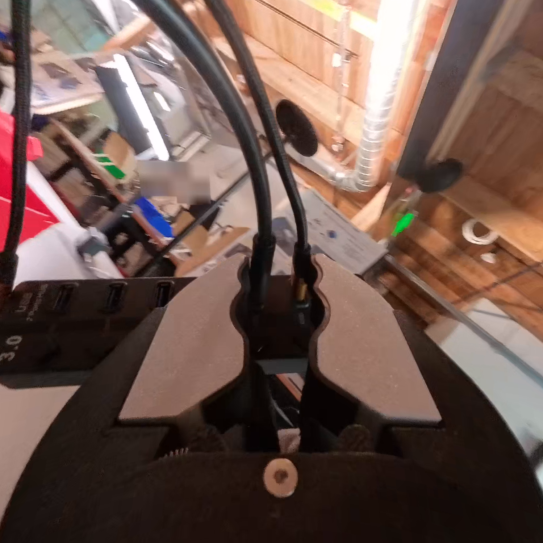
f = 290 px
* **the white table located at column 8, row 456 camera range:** 0.3 m.
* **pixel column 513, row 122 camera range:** 2.4 m.
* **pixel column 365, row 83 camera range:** 3.3 m.
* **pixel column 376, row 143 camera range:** 2.6 m.
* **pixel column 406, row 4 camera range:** 1.6 m.
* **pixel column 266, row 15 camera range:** 3.7 m.
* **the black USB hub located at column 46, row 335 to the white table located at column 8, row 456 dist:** 0.2 m.
